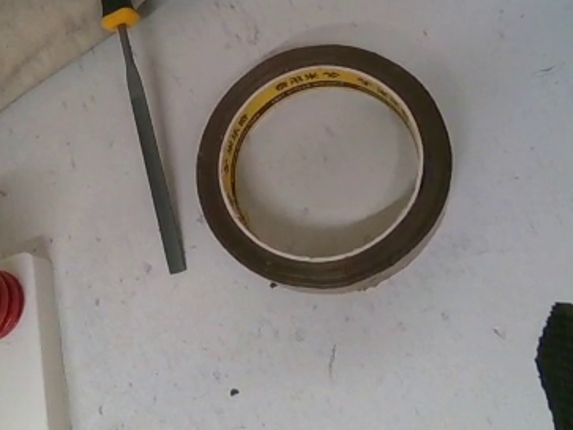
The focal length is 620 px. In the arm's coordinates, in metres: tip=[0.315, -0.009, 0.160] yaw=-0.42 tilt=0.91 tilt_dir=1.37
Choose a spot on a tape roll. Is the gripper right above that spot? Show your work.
Tape roll: pixel (325, 166)
Going straight down, the gripper lands at: (348, 375)
Gap right in the picture ~ -0.004 m
Gap up in the picture ~ 0.082 m
Picture right, in the arm's axes = (cos(yaw), sin(yaw)) = (cos(-0.42), sin(-0.42)) = (0.913, -0.408)
Picture up, in the arm's axes = (-sin(yaw), cos(yaw)) = (0.408, 0.913)
Move = gap right * picture right + gap up * picture up = -0.004 * (0.913, -0.408) + 0.082 * (0.408, 0.913) = (0.030, 0.076) m
Target = tip + move = (0.315, -0.009) + (0.030, 0.076) = (0.345, 0.067) m
Length of the move = sqrt(0.030**2 + 0.076**2) = 0.082 m
Lined up (within 0.02 m)? 0.082 >= 0.02, so no
